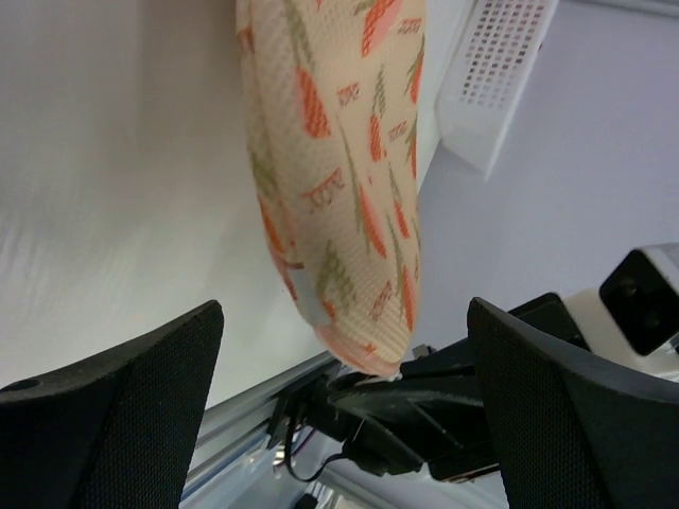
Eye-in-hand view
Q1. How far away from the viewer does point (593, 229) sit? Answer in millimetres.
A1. It's roughly 715 millimetres from the lens.

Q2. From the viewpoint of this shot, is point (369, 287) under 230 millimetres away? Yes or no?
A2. Yes

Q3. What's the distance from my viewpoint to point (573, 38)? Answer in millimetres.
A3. Depth: 741 millimetres.

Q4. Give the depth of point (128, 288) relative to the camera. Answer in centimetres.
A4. 18.3 centimetres or so.

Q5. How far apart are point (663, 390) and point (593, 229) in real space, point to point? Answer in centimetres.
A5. The distance is about 75.3 centimetres.

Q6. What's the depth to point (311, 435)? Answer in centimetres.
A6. I'd estimate 59.3 centimetres.

